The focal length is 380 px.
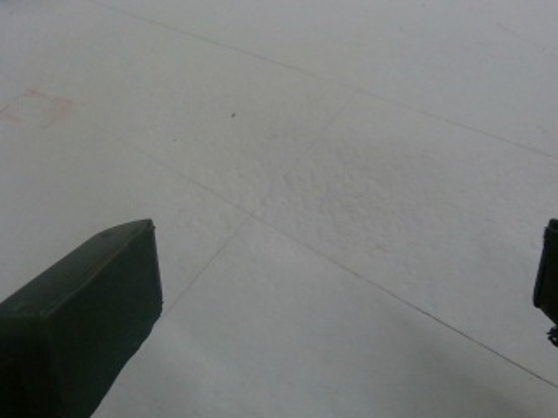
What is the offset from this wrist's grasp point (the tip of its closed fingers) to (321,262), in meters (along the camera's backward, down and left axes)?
(-0.042, 0.015, 0.001)

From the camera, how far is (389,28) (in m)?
0.23

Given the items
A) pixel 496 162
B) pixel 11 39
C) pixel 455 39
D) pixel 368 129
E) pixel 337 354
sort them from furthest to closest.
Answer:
pixel 11 39 → pixel 455 39 → pixel 368 129 → pixel 496 162 → pixel 337 354

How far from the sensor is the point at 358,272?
14.8 centimetres

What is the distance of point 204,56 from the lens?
0.812 ft

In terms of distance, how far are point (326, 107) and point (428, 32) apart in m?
0.09

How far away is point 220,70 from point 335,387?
0.19 m

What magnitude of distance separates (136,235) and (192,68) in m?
0.19

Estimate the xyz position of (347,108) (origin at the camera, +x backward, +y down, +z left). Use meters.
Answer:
(-0.198, -0.053, -0.037)

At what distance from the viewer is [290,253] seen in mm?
158

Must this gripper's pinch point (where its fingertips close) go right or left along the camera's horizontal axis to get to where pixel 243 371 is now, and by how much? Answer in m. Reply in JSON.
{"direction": "left", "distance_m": 0.031}

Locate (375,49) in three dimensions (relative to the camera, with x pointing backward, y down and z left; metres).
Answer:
(-0.221, -0.095, -0.058)

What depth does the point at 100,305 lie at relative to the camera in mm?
69

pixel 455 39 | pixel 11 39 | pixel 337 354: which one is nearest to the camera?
pixel 337 354

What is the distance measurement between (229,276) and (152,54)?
17.6cm

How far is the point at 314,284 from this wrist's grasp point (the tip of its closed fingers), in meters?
0.04

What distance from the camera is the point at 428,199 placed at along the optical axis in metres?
0.16

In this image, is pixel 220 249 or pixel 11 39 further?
pixel 11 39

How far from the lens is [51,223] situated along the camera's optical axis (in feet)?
0.63

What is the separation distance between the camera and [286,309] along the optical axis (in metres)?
0.15

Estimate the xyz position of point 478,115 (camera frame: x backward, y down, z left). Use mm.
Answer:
(-179, -46, -99)

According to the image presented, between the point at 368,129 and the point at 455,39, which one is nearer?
the point at 368,129

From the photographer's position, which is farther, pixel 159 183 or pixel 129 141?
pixel 129 141

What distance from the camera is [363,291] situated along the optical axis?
14.3 centimetres

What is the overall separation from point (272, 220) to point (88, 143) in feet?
0.40

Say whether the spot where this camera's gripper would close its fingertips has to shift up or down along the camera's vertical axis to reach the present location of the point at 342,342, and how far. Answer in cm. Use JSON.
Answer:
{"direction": "down", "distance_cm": 4.2}

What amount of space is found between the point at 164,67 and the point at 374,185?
162mm
